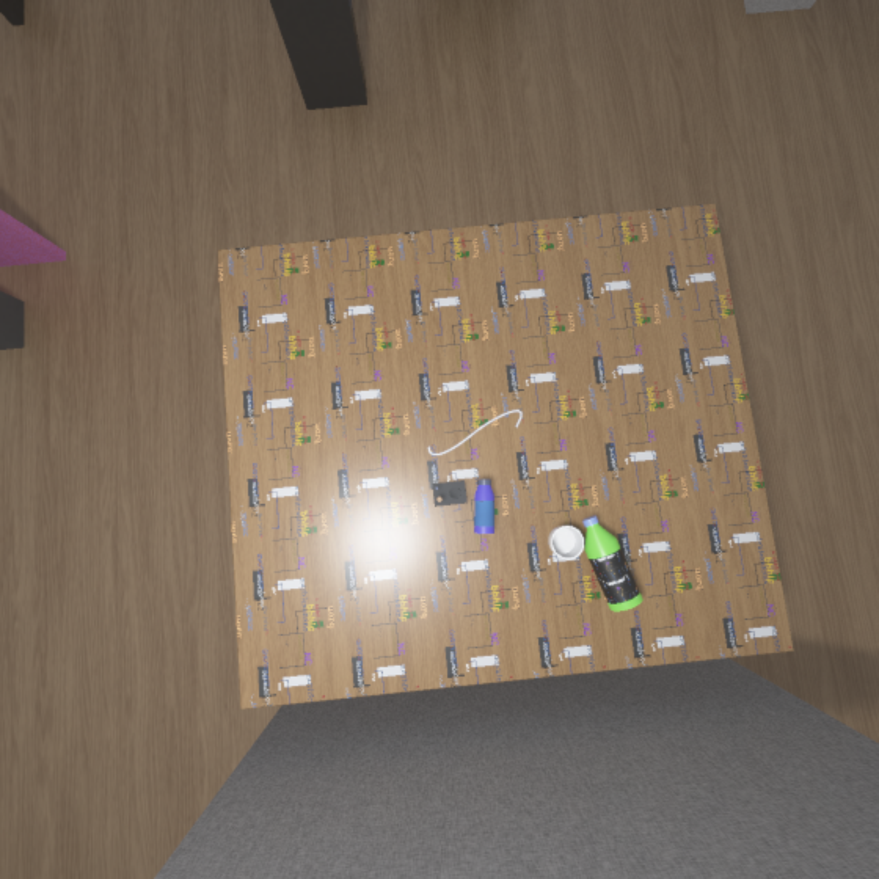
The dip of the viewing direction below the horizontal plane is 84°.
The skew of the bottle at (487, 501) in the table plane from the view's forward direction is 0°.
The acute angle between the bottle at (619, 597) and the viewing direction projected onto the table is 23°.
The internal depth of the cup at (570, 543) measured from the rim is 44mm.
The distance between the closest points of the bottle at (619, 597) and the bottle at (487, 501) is 186mm.
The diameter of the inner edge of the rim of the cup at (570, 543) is 63mm.
